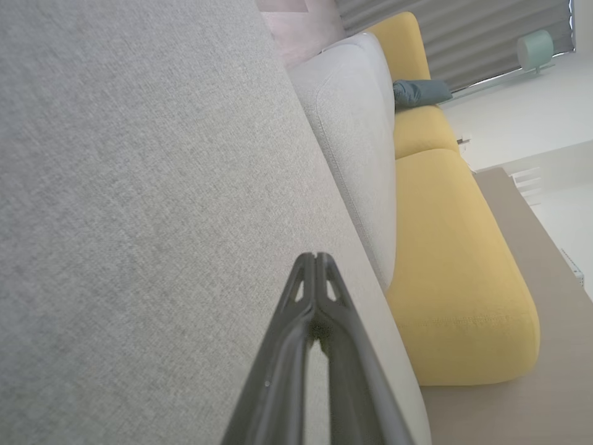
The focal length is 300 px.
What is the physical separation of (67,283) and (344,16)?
3.830 meters

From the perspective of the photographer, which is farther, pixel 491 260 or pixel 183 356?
pixel 491 260

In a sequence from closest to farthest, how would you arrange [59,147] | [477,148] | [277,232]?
[59,147] → [277,232] → [477,148]

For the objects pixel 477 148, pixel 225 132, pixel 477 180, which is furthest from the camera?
pixel 477 148

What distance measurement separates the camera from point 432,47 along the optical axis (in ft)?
10.233

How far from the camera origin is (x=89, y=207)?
0.419 feet

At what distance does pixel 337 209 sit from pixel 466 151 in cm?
205.0

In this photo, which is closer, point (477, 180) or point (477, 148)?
point (477, 180)

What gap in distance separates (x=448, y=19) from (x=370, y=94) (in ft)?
9.154

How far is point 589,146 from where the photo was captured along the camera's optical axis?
1.536m

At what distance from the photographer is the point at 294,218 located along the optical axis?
27.1 centimetres

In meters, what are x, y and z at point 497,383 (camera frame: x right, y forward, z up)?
(0.572, 0.791, -0.458)

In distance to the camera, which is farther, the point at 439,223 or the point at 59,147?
the point at 439,223

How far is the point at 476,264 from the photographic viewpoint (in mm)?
801

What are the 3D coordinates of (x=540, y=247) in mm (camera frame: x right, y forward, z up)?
(964, 1114, -97)

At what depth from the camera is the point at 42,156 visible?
0.118 metres

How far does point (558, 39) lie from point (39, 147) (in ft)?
13.725

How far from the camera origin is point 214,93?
0.717 feet

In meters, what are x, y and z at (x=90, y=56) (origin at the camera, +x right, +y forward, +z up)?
(-0.096, 0.145, 0.077)

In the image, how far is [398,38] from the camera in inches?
93.52

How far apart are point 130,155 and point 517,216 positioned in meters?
1.598

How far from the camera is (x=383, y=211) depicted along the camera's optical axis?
30.38 inches

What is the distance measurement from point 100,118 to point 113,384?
0.379ft
